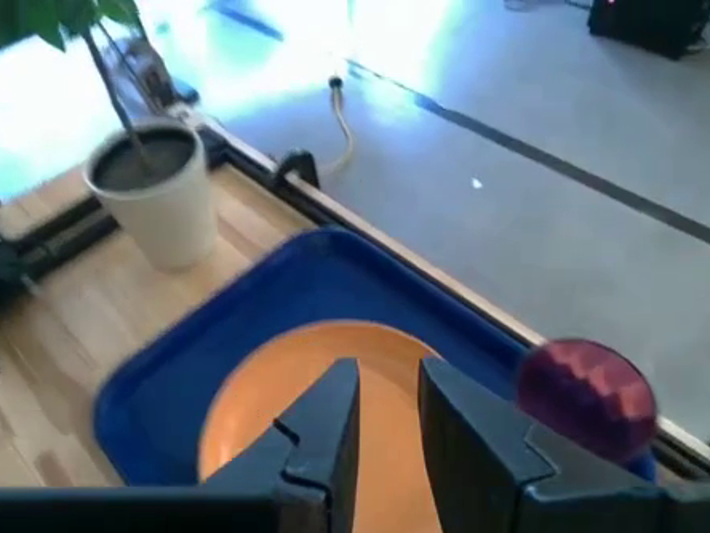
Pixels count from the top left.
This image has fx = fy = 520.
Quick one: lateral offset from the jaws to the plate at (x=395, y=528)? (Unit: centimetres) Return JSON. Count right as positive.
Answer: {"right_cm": 3.2}
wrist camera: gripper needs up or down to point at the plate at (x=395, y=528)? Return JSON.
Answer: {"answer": "down"}
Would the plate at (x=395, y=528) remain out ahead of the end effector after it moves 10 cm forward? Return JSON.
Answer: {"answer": true}
